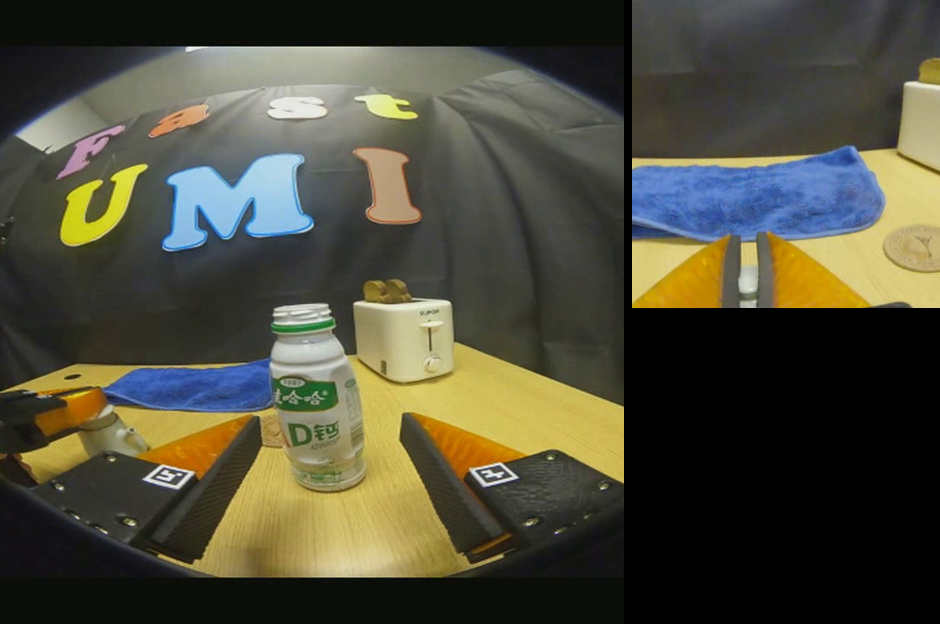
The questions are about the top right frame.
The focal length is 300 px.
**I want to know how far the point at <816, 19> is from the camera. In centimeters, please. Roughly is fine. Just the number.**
55

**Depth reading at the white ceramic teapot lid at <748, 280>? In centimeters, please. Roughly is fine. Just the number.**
11

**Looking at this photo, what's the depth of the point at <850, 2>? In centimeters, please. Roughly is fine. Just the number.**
54

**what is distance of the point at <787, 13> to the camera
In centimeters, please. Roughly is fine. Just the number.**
53

